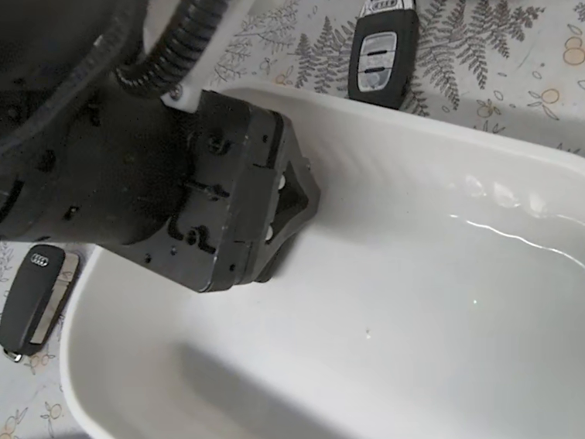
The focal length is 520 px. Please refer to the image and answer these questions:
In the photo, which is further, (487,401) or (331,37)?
(331,37)

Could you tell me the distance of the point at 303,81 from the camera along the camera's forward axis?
13.31 inches

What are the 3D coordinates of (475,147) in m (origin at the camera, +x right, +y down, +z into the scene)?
(0.072, -0.026, 0.192)

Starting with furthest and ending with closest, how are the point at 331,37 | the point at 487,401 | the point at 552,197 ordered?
the point at 331,37, the point at 487,401, the point at 552,197

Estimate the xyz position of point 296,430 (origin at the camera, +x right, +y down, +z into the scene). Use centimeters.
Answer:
(0.5, 9.4, 25.6)

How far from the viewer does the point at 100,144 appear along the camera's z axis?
17.0 centimetres

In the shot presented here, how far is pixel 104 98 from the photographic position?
172mm

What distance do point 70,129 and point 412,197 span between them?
16.2 centimetres

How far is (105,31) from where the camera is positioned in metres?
0.123

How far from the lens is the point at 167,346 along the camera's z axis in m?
0.306

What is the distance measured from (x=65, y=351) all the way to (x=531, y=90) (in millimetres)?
255

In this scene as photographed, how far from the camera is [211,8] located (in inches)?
5.25

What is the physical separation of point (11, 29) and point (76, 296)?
0.180 metres

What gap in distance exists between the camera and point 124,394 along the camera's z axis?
0.264m

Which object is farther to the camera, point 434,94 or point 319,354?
point 434,94

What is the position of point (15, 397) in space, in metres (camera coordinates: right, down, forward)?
(-0.170, 0.105, 0.372)

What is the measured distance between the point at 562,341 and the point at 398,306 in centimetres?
7.7

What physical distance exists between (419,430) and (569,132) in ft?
0.495

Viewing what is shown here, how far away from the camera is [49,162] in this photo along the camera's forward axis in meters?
0.160

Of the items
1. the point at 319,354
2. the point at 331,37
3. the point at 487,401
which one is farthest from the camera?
the point at 331,37

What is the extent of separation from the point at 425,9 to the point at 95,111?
216mm

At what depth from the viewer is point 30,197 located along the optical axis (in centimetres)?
15.9

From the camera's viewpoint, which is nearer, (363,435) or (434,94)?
(363,435)
